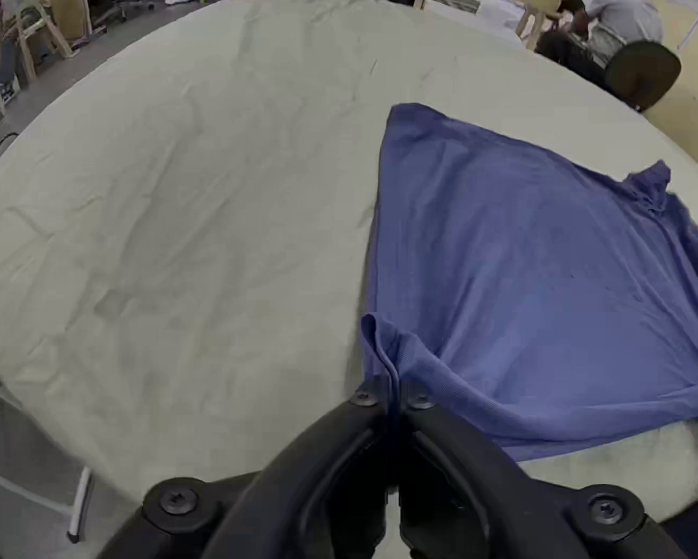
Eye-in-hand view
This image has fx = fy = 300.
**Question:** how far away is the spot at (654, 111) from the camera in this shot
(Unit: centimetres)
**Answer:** 117.3

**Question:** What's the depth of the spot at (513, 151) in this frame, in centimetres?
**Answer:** 30.1

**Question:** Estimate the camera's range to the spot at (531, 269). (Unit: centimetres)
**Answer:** 19.3

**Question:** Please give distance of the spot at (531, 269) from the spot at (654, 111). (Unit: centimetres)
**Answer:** 255.0

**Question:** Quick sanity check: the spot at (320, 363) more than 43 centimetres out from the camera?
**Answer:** No.

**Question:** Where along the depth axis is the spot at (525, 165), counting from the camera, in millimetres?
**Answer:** 266

